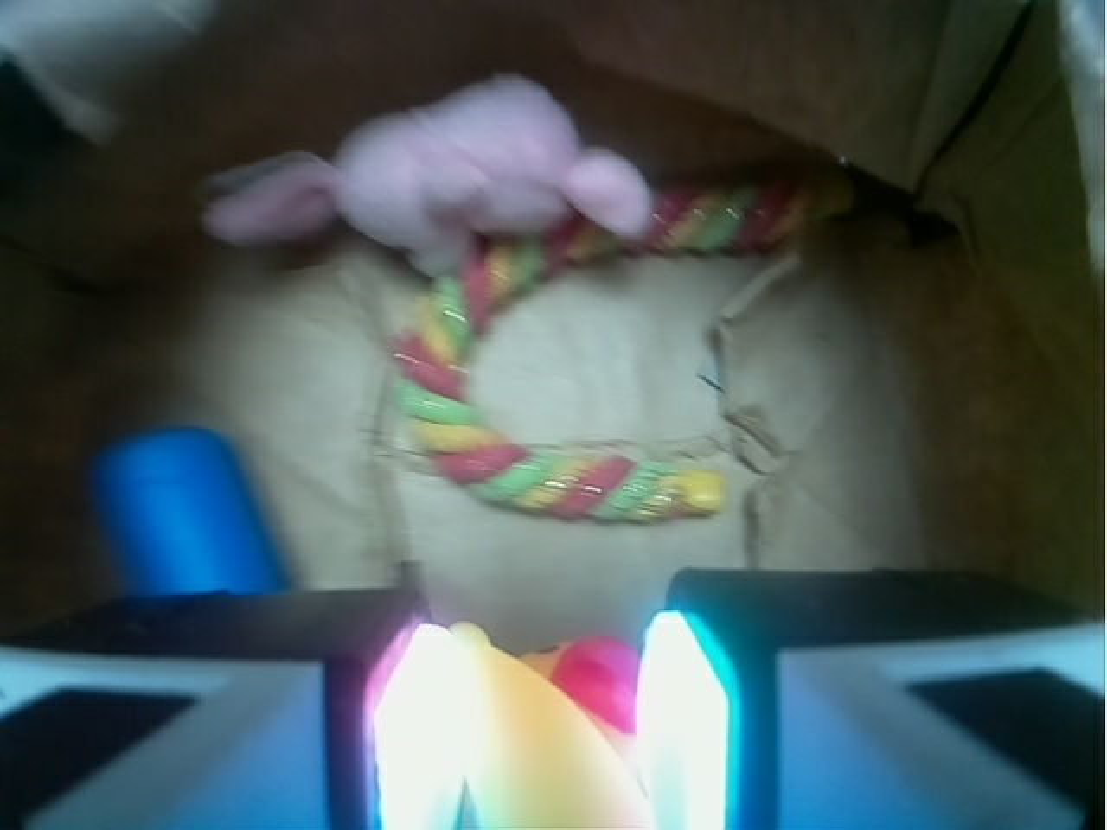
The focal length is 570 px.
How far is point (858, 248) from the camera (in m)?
0.17
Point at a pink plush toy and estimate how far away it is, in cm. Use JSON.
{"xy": [450, 165], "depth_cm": 13.5}
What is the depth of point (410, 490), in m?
0.17
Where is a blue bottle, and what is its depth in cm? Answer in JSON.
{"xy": [182, 512], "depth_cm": 13.8}
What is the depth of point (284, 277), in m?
0.17
